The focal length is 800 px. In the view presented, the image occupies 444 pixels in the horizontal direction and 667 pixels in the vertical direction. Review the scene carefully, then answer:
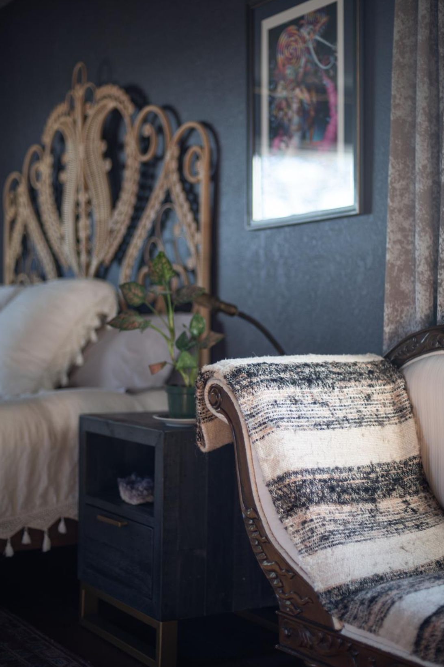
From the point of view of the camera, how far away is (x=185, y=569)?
6.33 feet

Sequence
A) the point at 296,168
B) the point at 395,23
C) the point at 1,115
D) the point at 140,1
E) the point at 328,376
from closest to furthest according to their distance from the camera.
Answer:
the point at 328,376
the point at 395,23
the point at 296,168
the point at 140,1
the point at 1,115

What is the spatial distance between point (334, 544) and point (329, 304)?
3.46ft

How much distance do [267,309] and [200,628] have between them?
984mm

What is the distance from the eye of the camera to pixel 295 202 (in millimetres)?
2452

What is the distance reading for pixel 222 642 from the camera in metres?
2.12

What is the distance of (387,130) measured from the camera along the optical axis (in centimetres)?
217

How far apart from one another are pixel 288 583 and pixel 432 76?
1270 mm

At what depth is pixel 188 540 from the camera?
1940mm

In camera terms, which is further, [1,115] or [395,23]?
[1,115]

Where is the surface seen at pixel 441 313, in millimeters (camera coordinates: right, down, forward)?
(519, -47, 1897)

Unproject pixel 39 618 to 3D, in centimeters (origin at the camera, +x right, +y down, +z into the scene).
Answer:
(-52, 80, 226)

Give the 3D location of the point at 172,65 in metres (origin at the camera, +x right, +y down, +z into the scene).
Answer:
(-0.19, -1.00, 3.01)

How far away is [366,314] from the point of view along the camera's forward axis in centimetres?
223

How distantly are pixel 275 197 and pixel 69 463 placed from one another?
103cm

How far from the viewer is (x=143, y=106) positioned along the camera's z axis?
3172mm

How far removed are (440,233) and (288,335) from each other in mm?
709

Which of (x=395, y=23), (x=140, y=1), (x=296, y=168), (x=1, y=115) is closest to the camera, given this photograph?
(x=395, y=23)

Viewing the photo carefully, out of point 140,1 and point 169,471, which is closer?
point 169,471

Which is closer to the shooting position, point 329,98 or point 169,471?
point 169,471

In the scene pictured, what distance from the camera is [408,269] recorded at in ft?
6.66

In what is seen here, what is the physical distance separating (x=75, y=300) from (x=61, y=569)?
0.91 metres

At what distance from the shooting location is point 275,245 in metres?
2.54
